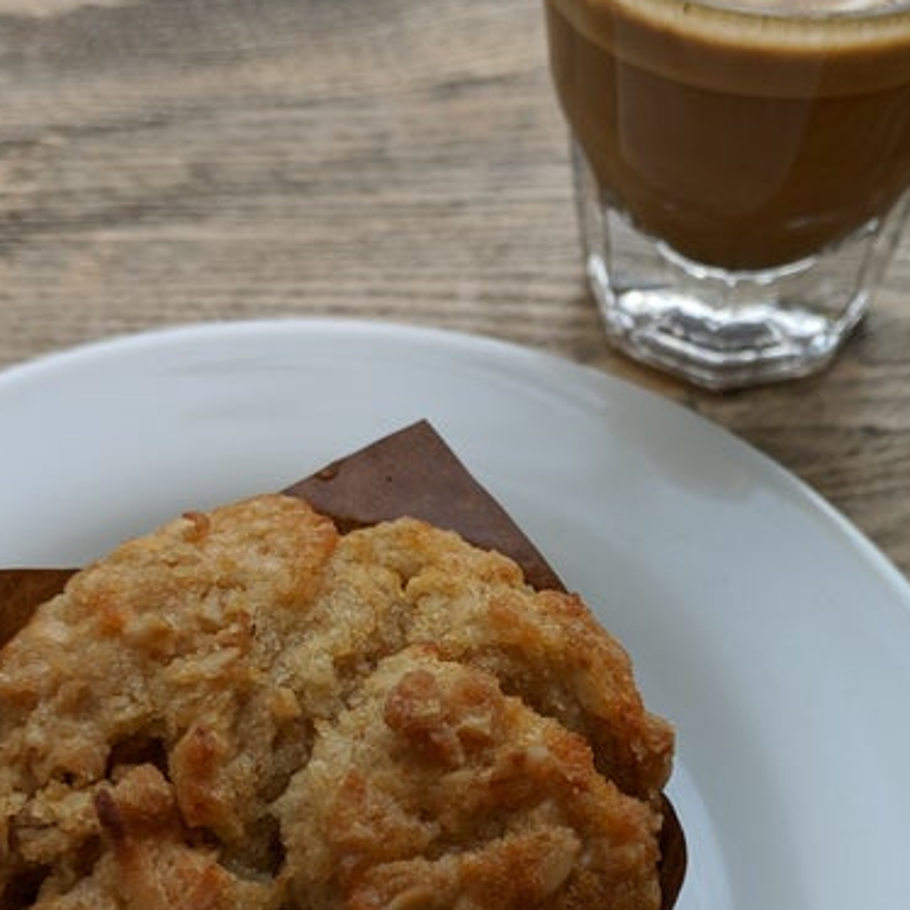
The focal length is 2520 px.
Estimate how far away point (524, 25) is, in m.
0.458
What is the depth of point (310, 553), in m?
0.306
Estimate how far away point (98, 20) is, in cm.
45.2
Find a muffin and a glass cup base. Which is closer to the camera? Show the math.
Muffin: at (310, 845), depth ≈ 28.4 cm
Glass cup base: at (728, 300), depth ≈ 40.9 cm
Compare the depths: 28.4 < 40.9
Answer: muffin
